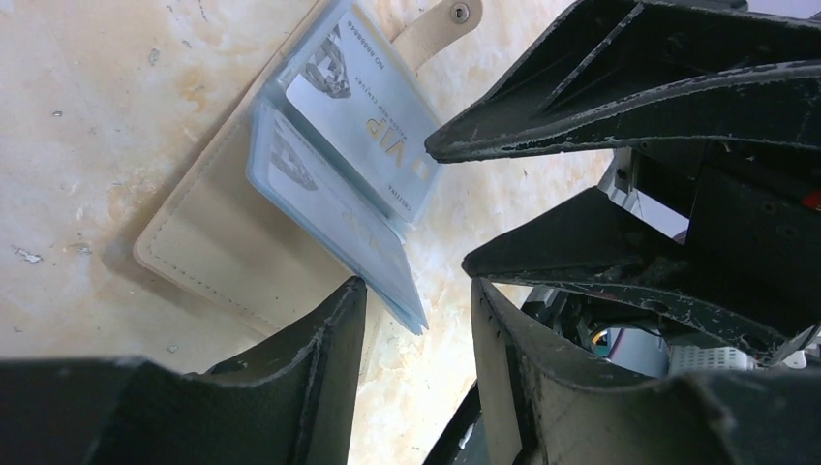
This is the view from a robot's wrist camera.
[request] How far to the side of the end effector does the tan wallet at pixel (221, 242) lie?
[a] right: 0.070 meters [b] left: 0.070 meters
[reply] [b]
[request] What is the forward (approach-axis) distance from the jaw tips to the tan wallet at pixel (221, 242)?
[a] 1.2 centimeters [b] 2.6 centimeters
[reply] [a]
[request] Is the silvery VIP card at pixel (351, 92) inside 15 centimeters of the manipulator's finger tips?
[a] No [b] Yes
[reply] [b]
